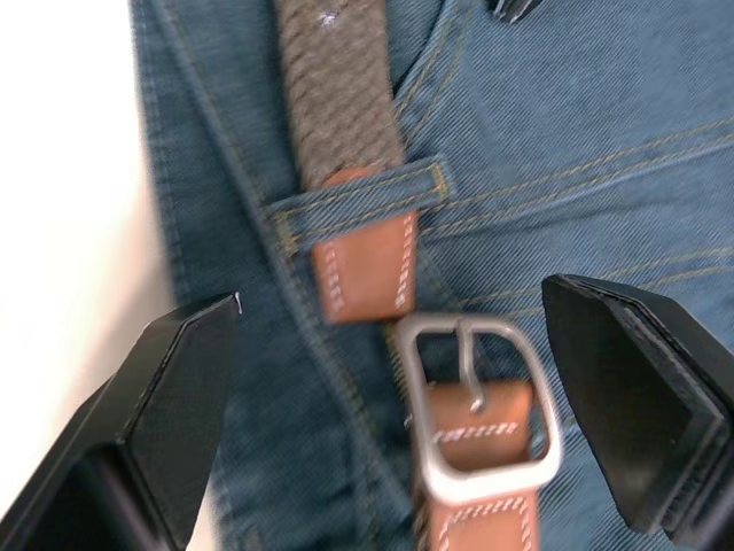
The buckle at pixel (478, 409) has a depth from the camera of 0.100 m.
A string stretched from the point at (520, 379) to the buckle at pixel (478, 409) would measure 0.018 m.
Taking depth into account, the point at (32, 429) and the point at (138, 401) are 0.055 m apart.
From the lens, the point at (520, 379) is about 0.112 m away.
By my estimate, the point at (138, 401) is 0.060 m from the camera.
